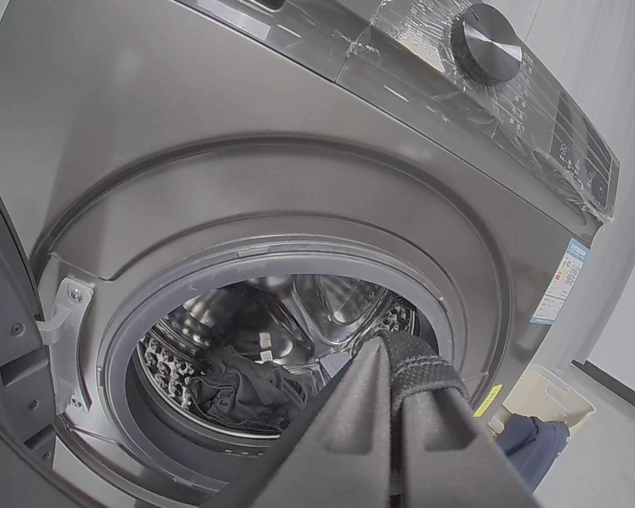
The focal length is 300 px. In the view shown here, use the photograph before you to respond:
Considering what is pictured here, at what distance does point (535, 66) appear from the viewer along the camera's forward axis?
0.557 feet

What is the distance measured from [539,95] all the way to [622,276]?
2370 mm

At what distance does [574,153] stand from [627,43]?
1.632 m

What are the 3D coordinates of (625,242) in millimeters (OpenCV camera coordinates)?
(1945, 55, 1300)

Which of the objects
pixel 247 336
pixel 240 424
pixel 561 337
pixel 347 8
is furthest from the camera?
pixel 561 337

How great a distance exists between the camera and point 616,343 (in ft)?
4.893

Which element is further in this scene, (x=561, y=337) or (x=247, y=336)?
(x=561, y=337)

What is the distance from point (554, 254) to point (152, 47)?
0.380 metres

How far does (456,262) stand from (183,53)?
9.72 inches

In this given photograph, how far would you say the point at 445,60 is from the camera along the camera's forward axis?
14.7cm

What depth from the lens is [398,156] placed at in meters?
0.178

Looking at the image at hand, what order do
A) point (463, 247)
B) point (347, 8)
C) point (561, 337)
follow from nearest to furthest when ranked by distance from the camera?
point (347, 8)
point (463, 247)
point (561, 337)

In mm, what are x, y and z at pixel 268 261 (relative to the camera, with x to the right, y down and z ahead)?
(-31, 5, 195)

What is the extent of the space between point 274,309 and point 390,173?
16.51 inches

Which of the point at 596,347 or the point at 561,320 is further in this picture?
the point at 596,347

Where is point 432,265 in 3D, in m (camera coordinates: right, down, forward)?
(0.093, 0.012, 0.237)

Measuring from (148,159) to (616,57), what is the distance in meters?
1.769

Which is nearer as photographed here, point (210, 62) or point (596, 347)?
point (210, 62)

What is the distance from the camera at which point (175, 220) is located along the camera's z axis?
0.182m

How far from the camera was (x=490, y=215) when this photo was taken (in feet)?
0.700

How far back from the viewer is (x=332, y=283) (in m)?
0.577

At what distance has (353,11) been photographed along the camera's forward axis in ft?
0.413

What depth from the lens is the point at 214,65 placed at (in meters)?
0.138
